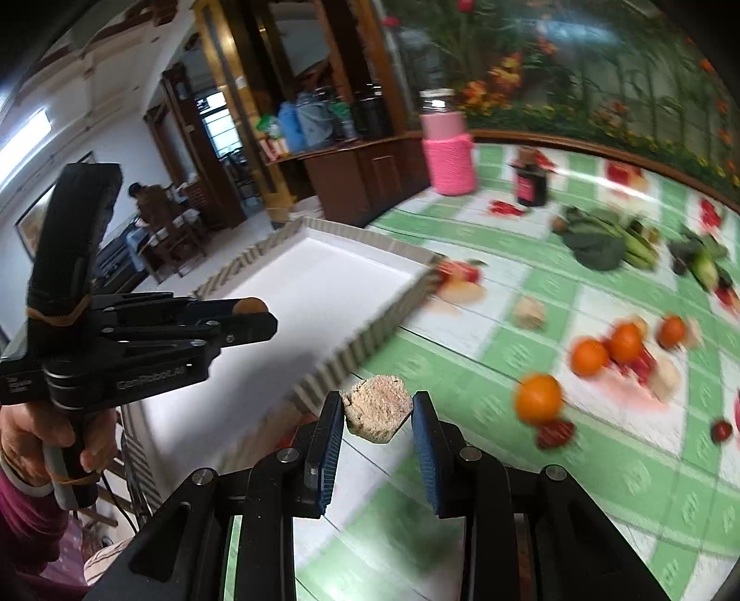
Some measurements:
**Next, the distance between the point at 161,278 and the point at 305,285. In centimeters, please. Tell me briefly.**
The 3D distance between the point at 161,278 and the point at 305,285 comes to 359.1 cm.

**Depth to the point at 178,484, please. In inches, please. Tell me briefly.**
From the lens, the point at 178,484 is about 6.8 in away.

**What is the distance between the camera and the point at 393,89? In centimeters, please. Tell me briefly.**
The distance from the camera to the point at 393,89 is 99.8 cm.

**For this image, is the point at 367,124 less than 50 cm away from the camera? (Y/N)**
N.

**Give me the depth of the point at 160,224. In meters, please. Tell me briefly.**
Seen from the camera, the point at 160,224 lies at a depth of 2.254 m.

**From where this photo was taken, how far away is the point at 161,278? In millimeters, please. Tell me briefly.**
Looking through the camera, the point at 161,278 is about 2789 mm away.

